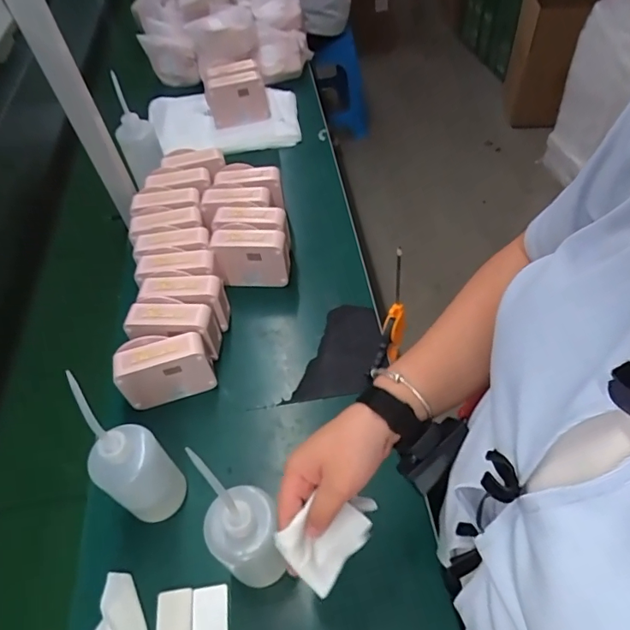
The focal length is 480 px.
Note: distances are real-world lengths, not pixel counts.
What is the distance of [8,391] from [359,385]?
871 mm

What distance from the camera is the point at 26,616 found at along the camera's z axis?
0.58 meters

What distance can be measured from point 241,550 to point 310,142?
88.9 centimetres

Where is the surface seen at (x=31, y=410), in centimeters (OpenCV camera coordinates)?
(-67.2, 22.6, 113.6)

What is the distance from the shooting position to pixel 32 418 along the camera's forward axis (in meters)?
1.14

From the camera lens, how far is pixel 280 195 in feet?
2.82

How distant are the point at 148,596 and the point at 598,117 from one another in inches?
71.98

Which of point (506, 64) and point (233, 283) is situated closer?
point (233, 283)

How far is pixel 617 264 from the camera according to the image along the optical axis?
249mm

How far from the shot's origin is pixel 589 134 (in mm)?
1632

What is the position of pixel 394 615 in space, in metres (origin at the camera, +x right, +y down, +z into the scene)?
(0.094, 0.355, 0.568)

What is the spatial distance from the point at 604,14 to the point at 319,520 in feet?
5.75

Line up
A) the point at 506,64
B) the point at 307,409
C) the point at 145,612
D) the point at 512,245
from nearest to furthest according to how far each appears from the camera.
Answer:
the point at 512,245
the point at 145,612
the point at 307,409
the point at 506,64

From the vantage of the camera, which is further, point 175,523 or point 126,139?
point 126,139

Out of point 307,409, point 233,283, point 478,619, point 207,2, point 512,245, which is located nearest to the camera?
point 478,619

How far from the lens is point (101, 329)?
1187mm

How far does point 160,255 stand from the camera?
0.78m

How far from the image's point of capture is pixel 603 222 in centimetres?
27.1

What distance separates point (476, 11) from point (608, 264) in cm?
265.5

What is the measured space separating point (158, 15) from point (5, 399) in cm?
105.6

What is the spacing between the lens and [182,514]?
61.3 cm

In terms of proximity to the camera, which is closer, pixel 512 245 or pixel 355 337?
pixel 512 245

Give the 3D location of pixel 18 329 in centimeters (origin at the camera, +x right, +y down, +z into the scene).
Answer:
(-67.3, 3.4, 108.9)
